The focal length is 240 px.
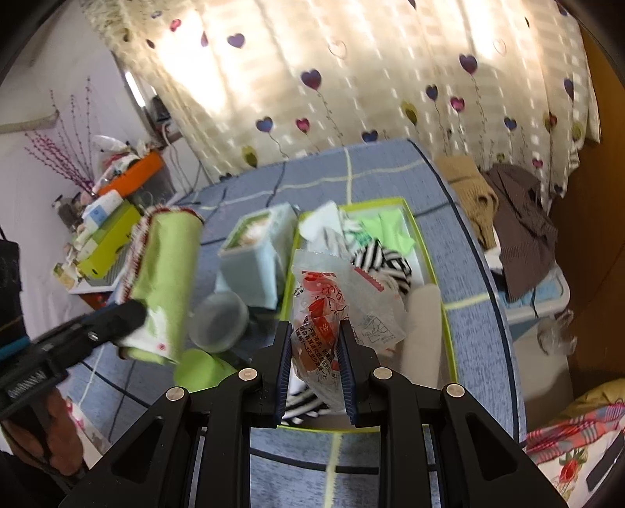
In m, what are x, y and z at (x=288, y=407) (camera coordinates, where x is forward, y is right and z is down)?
(0.167, -0.018, 0.113)

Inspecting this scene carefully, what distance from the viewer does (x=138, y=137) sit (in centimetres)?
65.8

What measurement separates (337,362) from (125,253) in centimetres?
75.1

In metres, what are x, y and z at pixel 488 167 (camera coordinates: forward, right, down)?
(0.603, 0.603, -0.334)

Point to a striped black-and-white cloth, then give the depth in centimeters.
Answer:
(385, 259), 24.6 centimeters

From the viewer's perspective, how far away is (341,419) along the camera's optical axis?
17.5cm

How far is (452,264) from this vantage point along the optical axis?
245 millimetres

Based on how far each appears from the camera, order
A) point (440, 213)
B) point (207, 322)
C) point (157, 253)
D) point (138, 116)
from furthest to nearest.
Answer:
1. point (138, 116)
2. point (440, 213)
3. point (207, 322)
4. point (157, 253)

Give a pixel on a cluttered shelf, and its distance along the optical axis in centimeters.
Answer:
(109, 218), 56.3 centimeters

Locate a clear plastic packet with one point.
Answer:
(332, 305)

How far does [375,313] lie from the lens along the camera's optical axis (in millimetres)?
118

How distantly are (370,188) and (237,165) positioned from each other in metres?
0.465

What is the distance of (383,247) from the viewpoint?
0.864 feet

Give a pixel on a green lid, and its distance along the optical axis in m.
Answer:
(199, 367), 0.193 m

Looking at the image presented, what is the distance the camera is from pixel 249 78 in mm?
482

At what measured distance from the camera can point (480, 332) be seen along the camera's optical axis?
18.4 centimetres

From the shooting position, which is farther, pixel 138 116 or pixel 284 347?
pixel 138 116

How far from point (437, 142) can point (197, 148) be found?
701 millimetres

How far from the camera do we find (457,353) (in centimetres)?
18.5

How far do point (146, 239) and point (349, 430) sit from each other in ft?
0.675

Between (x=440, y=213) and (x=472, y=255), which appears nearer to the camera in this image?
(x=472, y=255)
